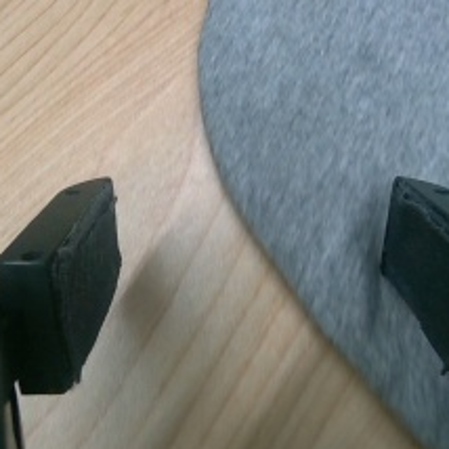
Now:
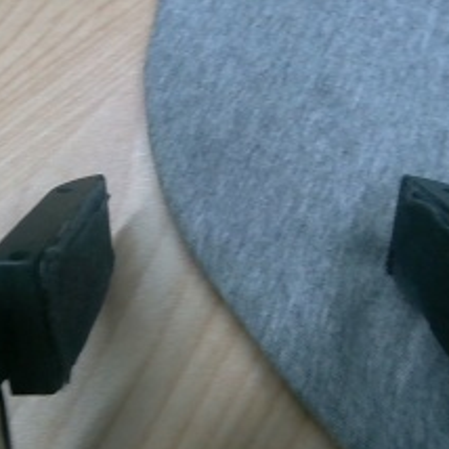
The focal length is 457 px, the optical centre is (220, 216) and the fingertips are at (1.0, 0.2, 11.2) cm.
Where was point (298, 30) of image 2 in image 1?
[342, 7]
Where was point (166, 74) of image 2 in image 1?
[217, 53]
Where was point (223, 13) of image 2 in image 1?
out of view
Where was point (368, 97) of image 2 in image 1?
[409, 65]
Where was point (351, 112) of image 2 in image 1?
[393, 76]
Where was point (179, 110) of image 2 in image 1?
[227, 84]
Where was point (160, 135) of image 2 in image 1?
[210, 107]
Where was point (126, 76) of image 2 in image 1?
[190, 58]
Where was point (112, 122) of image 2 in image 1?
[178, 98]
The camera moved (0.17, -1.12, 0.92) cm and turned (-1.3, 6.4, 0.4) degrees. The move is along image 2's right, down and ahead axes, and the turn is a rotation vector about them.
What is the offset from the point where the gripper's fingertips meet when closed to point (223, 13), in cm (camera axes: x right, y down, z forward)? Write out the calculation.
Same point in image 1: out of view, so can't triangulate
Depth ≈ 13.2 cm
Right of the camera = (x - centre x) × depth / focal length = (223 - 220) × 13.2 / 457 = 0.1 cm
Down from the camera = (y - centre y) × depth / focal length = (13 - 216) × 13.2 / 457 = -5.9 cm
Offset = (right, down, depth) - fingertips = (0.1, -5.9, 13.2) - (1.0, 0.2, 11.2) = (-0.9, -6.1, 2.0) cm
Would the fingertips close on that exact spot? no
